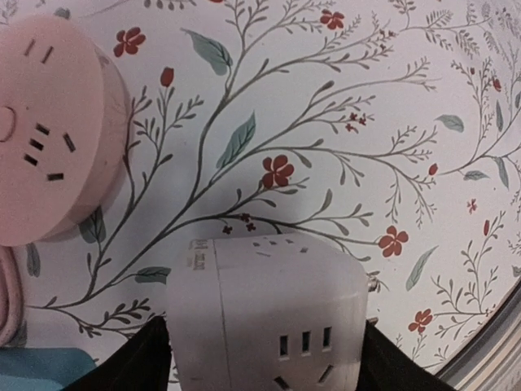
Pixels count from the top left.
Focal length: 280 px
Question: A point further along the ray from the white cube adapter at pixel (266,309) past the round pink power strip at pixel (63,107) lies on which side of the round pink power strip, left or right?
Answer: left

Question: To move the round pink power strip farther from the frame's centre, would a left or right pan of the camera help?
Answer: right

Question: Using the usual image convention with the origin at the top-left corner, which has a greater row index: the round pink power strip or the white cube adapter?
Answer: the white cube adapter

